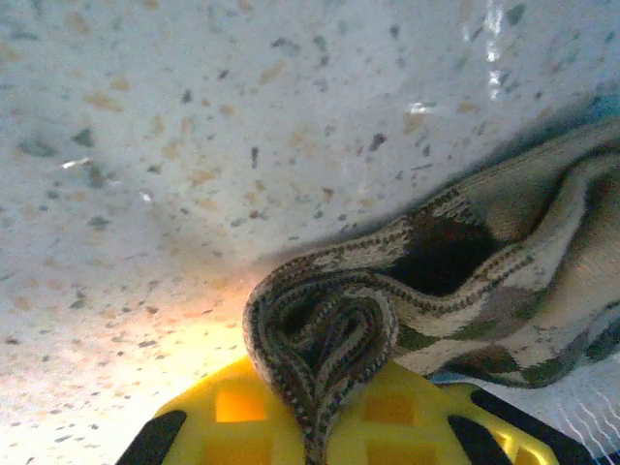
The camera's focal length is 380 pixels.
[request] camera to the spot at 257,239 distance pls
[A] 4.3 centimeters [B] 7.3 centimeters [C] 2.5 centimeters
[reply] [B] 7.3 centimeters
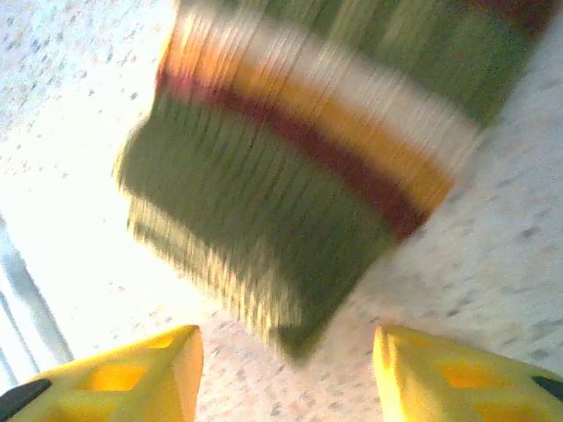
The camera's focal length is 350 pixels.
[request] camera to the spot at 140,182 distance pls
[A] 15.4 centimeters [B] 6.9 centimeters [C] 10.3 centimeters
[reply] [C] 10.3 centimeters
